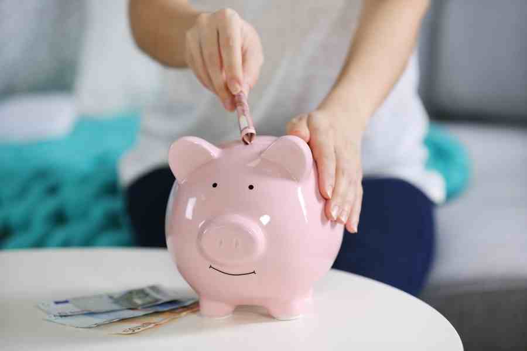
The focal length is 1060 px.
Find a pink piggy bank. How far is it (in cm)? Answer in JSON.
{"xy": [250, 225], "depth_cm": 91.1}
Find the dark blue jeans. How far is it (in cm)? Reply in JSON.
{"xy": [360, 252], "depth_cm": 120.5}
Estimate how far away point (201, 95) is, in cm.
144.5
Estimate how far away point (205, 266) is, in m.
0.94
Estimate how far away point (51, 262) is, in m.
1.15
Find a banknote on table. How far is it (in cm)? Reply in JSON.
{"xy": [116, 315], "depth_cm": 98.2}
